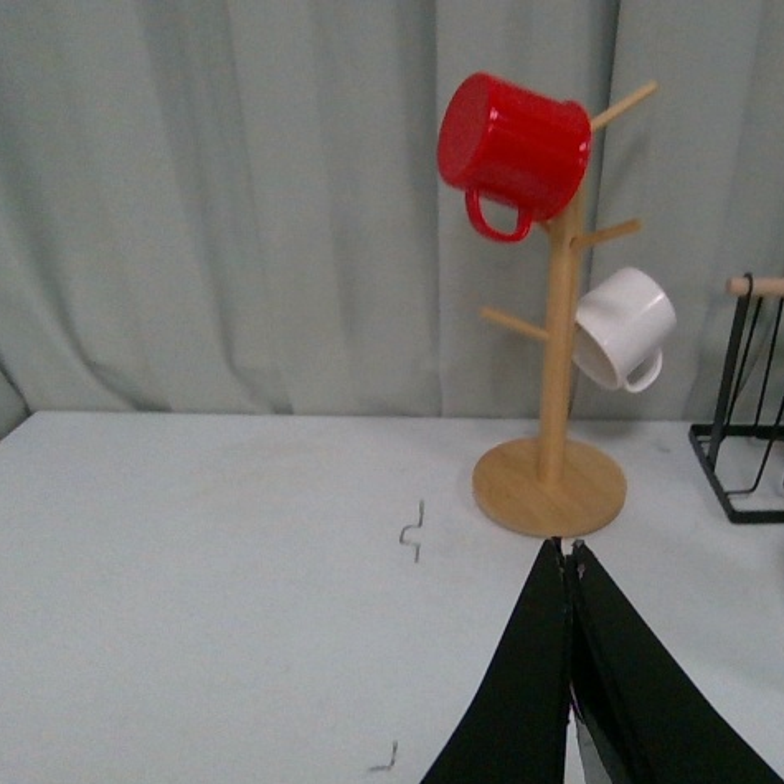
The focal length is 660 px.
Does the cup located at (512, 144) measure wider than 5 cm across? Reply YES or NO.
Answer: YES
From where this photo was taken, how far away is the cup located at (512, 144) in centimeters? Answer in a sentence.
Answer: I'd say 37 cm.
